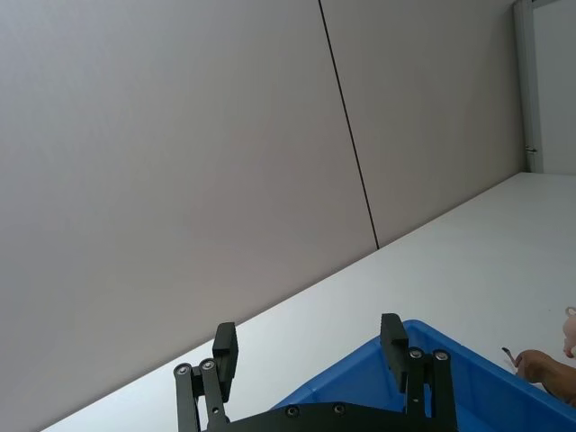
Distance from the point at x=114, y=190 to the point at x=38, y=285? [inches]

5.6

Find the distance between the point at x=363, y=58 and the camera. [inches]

22.9

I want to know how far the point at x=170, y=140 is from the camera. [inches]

18.7

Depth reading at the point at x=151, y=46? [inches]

17.6

